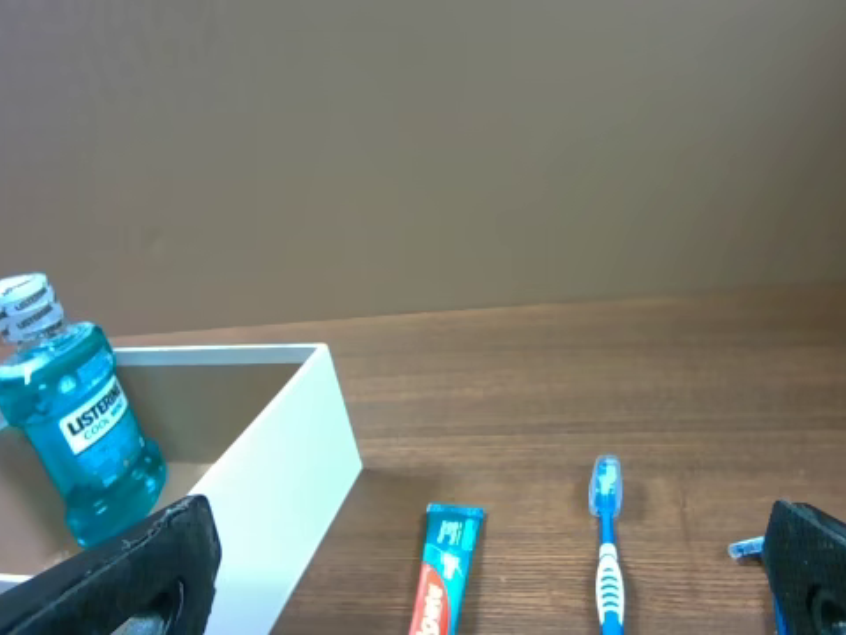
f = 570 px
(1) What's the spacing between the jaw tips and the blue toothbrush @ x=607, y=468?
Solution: 26.3 centimetres.
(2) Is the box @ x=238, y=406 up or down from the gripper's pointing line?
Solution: Down.
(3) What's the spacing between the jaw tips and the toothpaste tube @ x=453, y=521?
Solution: 25.8 centimetres.
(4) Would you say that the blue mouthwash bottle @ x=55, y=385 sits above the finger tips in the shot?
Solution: Yes.
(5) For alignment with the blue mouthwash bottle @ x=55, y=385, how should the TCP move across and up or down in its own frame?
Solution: 25.4 centimetres left / 9.6 centimetres down.
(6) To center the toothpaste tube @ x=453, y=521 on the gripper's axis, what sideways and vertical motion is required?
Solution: 3.2 centimetres left / 17.8 centimetres down.
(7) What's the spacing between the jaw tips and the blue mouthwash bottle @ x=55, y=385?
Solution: 33.6 centimetres.
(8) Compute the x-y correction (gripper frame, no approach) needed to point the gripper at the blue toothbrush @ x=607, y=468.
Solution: 6.0 centimetres right / 15.5 centimetres down.
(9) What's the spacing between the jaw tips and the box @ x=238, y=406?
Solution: 34.4 centimetres.
